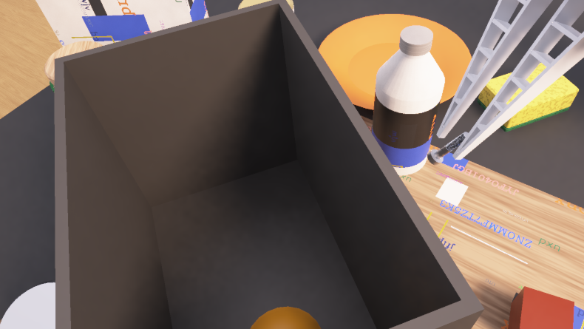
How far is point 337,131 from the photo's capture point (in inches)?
13.27

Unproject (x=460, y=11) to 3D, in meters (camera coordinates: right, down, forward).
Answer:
(0.273, -0.248, 0.727)

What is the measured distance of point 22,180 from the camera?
22.92 inches

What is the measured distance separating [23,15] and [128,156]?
78.75 inches

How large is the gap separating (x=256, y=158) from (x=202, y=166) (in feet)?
0.210

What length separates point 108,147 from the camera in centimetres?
41.9

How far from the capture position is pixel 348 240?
420 mm

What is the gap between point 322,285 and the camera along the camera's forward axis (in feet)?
1.492

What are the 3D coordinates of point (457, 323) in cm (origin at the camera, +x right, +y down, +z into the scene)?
(7.9, 7.6, 21.6)

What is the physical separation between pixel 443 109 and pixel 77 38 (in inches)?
18.42

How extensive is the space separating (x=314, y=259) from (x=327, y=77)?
22.1 cm

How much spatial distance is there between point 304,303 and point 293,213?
0.348ft

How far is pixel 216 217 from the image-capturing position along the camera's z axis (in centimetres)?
51.6

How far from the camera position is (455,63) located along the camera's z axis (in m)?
0.627

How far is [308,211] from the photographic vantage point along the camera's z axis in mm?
511

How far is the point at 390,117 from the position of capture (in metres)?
0.468

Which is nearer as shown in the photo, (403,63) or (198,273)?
(403,63)

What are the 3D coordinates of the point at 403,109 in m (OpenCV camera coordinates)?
(0.112, -0.055, 0.452)

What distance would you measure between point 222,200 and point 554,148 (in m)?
0.404
